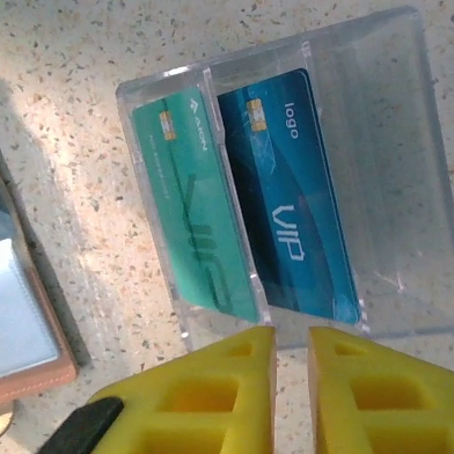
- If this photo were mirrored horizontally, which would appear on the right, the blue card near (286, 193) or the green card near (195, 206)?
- the green card
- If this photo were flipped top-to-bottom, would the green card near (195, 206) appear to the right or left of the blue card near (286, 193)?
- left
